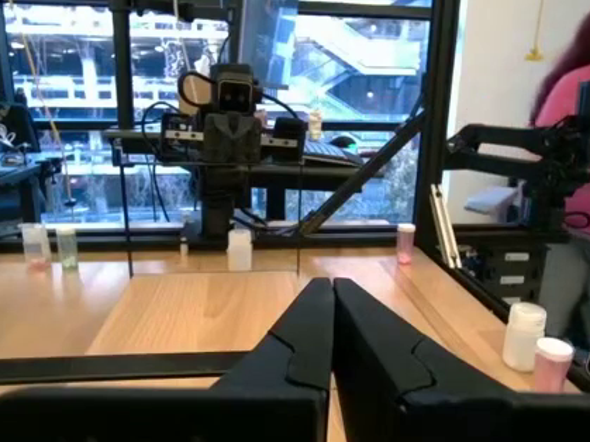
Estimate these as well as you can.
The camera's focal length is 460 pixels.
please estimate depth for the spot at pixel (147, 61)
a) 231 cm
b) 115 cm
a
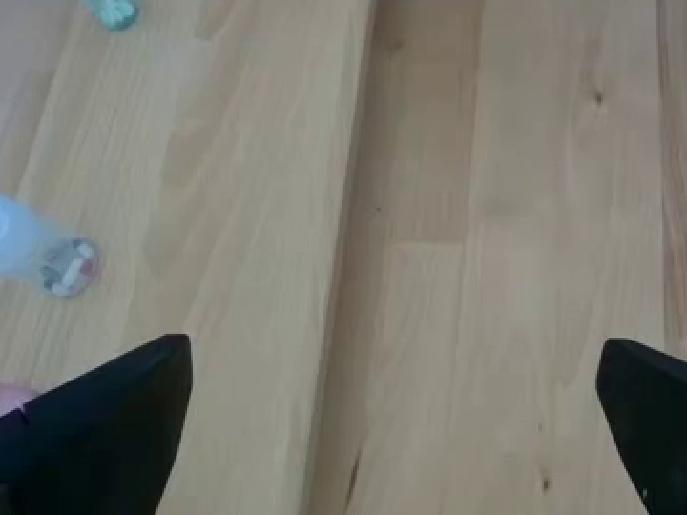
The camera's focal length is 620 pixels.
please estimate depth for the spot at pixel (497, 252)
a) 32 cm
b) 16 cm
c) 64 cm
a
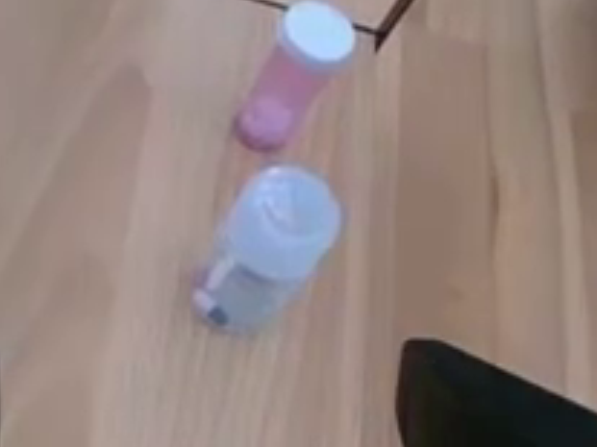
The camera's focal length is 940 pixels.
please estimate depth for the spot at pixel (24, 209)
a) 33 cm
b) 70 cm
a
